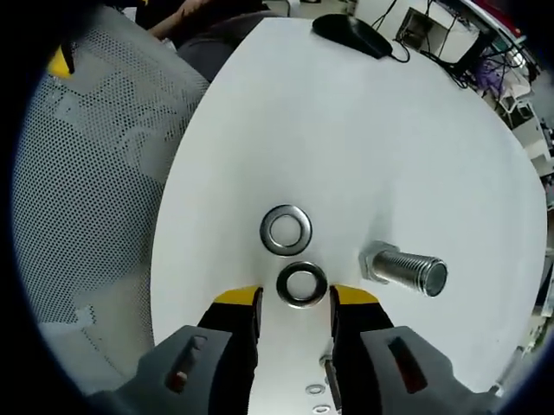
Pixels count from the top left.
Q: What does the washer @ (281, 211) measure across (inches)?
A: About 1.5 inches.
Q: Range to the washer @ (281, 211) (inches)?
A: About 5.3 inches.
